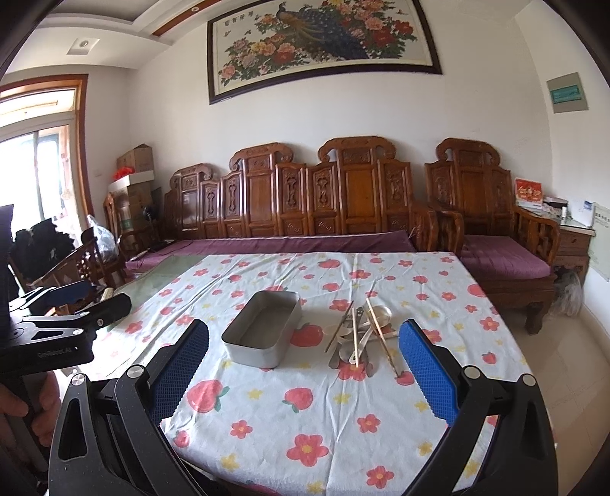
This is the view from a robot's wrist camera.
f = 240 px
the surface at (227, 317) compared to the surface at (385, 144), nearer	the surface at (227, 317)
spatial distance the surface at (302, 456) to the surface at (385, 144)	1.58 m
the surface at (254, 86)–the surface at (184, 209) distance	1.21 m
